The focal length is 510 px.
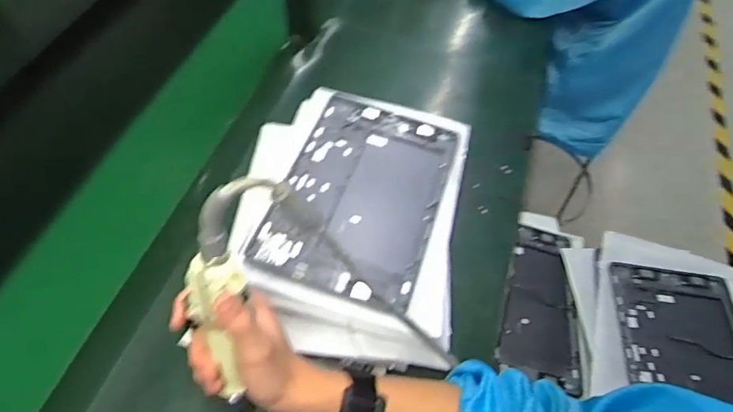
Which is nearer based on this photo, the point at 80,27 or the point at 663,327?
the point at 663,327

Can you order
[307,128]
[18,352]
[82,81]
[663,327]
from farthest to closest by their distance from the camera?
1. [82,81]
2. [663,327]
3. [307,128]
4. [18,352]

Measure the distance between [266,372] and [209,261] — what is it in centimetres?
9.5

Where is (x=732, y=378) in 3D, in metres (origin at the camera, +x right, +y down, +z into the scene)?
(0.472, 0.222, 0.661)

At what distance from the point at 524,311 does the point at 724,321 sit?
11.14 inches

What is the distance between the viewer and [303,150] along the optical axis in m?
0.587

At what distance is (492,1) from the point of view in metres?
0.883

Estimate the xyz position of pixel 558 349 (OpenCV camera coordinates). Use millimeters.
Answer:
(267, 199, 711)

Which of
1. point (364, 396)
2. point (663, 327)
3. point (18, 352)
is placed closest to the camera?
point (364, 396)

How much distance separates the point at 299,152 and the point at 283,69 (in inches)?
8.87

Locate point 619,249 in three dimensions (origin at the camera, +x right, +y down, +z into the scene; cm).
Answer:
(38.8, 6.7, 78.7)

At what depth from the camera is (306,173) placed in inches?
22.44

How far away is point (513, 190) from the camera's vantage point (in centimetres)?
66.0

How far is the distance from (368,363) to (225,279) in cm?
19.9

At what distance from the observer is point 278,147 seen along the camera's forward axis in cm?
60.7

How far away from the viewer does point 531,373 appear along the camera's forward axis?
2.230 feet

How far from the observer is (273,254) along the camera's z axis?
50.8 cm

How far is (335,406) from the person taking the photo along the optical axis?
1.339ft

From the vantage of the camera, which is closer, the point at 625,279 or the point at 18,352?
the point at 18,352

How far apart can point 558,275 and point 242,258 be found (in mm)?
494

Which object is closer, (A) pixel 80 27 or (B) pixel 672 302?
(B) pixel 672 302

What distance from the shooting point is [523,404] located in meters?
0.428

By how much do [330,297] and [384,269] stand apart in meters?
0.063
